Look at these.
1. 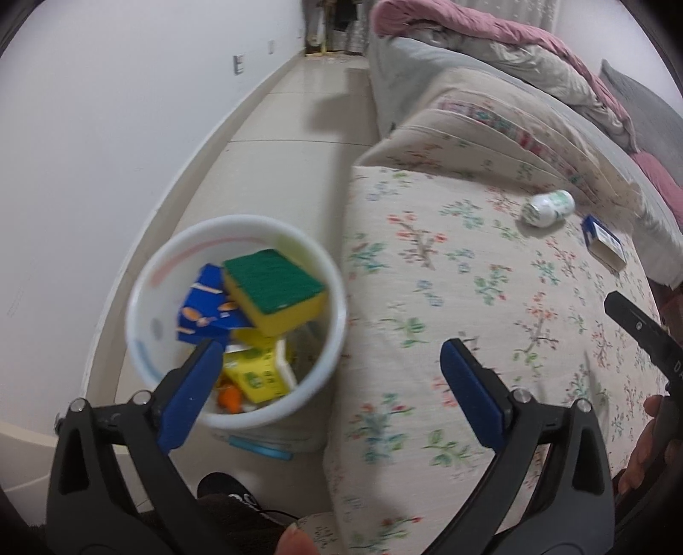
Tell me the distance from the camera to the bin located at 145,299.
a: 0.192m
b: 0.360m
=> a
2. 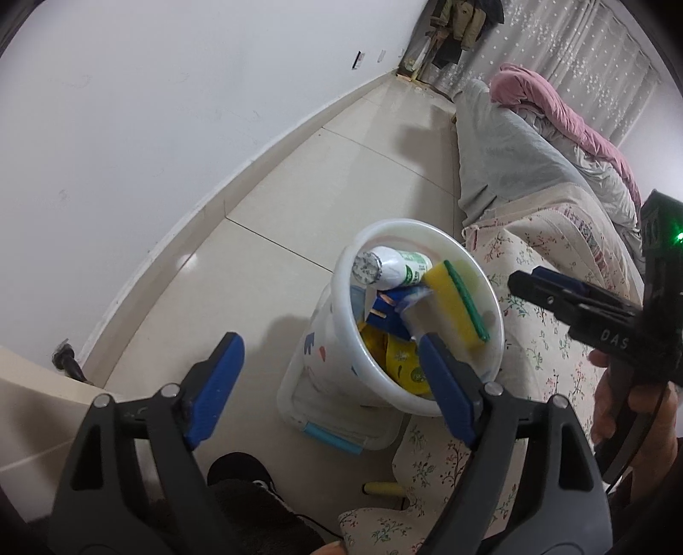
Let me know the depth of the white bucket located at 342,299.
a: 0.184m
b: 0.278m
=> a
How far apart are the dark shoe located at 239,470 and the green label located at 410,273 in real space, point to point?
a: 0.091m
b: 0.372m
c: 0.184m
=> b
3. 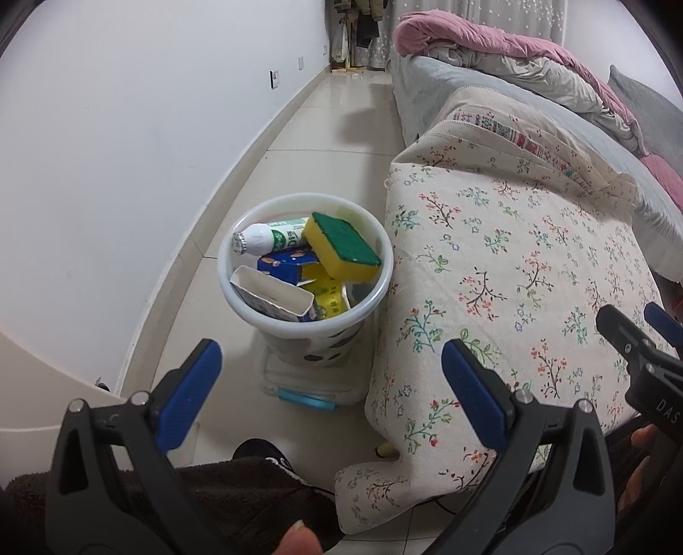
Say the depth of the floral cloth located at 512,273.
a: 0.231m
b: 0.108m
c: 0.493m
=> a
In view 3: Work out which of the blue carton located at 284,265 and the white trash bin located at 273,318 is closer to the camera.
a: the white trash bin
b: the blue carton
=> a
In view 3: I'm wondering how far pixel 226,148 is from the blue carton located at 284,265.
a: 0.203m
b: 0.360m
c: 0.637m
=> c
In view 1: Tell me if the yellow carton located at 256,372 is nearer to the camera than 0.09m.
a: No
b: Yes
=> a
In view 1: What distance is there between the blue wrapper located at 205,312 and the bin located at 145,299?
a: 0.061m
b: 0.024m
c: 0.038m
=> a
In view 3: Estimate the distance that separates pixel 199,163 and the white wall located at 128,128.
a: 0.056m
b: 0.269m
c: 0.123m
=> b
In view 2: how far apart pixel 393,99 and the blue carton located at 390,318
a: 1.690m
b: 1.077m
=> a
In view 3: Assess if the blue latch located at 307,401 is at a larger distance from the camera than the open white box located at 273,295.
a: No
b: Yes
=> b
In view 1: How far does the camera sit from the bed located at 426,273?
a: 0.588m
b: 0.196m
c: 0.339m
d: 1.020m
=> b
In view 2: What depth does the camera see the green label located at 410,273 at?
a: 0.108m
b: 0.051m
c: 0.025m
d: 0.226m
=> d
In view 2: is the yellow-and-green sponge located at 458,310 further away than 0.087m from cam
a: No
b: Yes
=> b
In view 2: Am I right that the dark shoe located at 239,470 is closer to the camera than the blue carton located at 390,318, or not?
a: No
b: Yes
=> a
